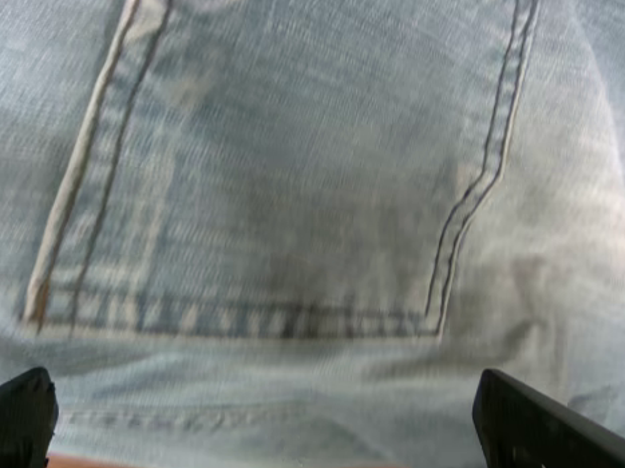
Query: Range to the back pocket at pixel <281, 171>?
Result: Roughly 146 millimetres.
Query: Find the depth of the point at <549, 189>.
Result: Roughly 193 millimetres.
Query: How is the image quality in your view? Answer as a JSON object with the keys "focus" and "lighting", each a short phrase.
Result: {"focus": "somewhat soft", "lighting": "bright enough to see clearly"}
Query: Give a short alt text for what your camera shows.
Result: Close-up of a faded denim pocket
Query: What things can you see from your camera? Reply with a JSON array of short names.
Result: ["faded blue denim", "sewn-on pocket", "two dark gripper fingers"]
